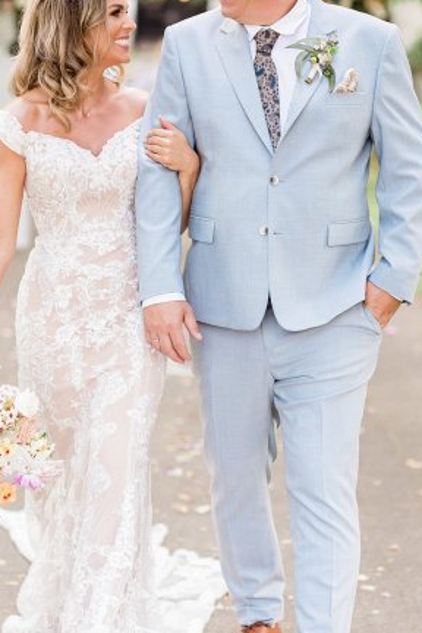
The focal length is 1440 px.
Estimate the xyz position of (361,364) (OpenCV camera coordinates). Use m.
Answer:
(0.43, 0.14, 4.12)

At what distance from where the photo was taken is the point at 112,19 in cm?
412

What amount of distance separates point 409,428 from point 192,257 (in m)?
3.57

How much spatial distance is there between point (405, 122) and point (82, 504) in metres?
1.47

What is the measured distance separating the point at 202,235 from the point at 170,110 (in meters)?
0.37

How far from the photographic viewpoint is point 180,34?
4157mm

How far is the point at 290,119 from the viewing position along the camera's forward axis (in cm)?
399

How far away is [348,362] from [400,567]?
65.3 inches

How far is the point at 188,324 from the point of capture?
4.14 metres

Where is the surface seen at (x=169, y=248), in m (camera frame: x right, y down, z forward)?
(-0.12, -0.19, 4.08)

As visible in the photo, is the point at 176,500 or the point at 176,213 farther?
the point at 176,500

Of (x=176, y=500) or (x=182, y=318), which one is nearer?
(x=182, y=318)

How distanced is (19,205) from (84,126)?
30cm

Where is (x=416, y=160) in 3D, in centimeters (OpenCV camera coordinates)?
(57, -43, 402)

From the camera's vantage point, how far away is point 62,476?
444 cm

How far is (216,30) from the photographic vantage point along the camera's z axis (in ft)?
13.6

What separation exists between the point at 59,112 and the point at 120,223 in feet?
1.23

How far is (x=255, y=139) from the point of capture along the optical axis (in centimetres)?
403

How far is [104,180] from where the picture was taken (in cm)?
417

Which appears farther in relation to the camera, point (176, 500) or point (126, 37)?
point (176, 500)

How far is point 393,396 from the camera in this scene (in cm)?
831
